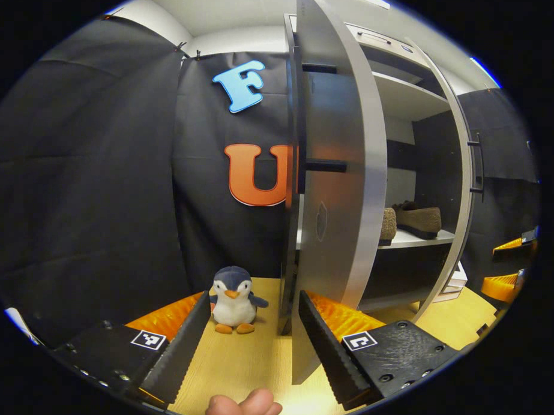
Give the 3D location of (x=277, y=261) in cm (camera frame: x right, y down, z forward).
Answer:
(0.3, 28.8, 86.3)

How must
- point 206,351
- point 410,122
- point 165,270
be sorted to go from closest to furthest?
point 206,351, point 410,122, point 165,270

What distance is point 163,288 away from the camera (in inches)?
25.74

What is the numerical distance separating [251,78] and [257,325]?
3.851 feet

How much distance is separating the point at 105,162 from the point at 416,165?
1.095 m

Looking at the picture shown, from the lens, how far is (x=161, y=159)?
0.656 metres

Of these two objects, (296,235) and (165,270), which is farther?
(165,270)

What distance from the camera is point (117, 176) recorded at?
48.0 centimetres

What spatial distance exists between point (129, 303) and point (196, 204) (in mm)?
567

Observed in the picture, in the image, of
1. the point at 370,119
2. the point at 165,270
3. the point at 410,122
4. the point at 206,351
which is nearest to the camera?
the point at 370,119

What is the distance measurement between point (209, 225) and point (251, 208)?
8.19 inches

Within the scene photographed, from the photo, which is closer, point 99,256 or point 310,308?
point 310,308

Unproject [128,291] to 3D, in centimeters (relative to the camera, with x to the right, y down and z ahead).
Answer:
(-54.8, 35.9, 49.0)

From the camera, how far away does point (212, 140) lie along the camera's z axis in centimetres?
76.8

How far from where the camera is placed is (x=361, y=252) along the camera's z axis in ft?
0.429

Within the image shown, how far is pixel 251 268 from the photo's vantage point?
2.861 feet

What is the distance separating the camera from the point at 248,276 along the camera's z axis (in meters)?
0.476

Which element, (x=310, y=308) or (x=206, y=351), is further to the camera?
(x=206, y=351)

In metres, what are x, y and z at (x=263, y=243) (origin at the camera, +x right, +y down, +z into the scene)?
(-0.059, 0.187, 0.852)

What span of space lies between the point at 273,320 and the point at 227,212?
0.536m

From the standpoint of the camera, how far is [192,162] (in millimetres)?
752

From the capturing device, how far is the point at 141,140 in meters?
0.554

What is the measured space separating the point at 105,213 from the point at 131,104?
1.562ft
